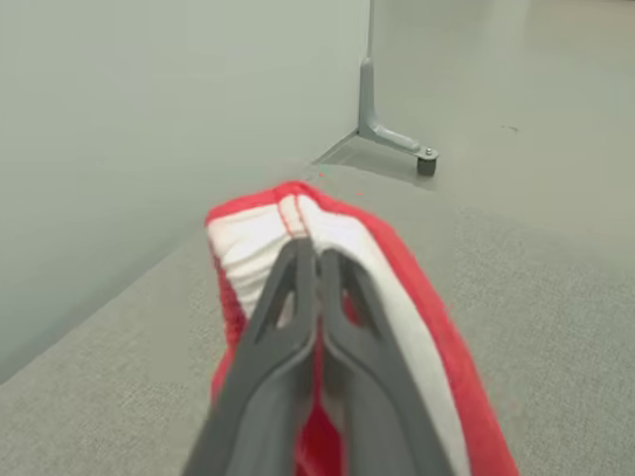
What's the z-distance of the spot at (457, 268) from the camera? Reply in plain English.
The estimated depth of the spot at (457, 268) from the camera is 53.4 cm.

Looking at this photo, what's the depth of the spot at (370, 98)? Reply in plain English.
The spot at (370, 98) sits 129.8 cm from the camera.

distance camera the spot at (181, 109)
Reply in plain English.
Relative to the camera, the spot at (181, 109) sits at a depth of 85.1 cm.

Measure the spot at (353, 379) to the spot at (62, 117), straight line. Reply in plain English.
Between the spot at (353, 379) and the spot at (62, 117), the distance is 71.0 cm.

